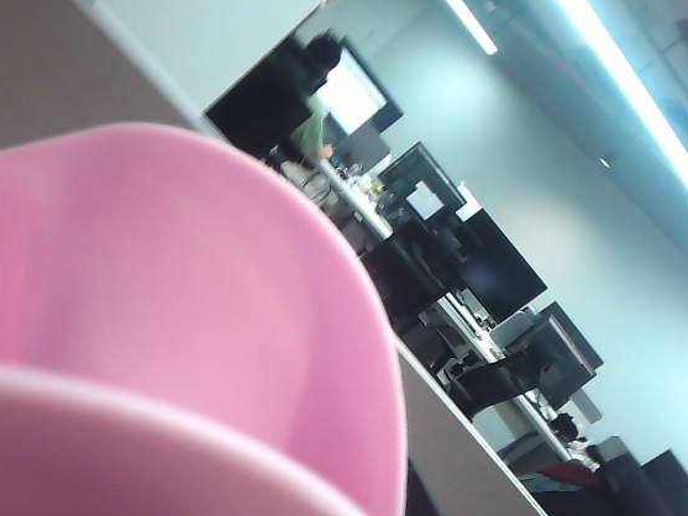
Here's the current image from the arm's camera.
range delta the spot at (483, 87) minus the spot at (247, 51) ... 3.08 meters
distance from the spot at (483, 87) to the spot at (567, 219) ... 1.47 meters
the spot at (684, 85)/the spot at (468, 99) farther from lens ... The spot at (468, 99)
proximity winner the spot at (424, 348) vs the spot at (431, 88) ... The spot at (424, 348)
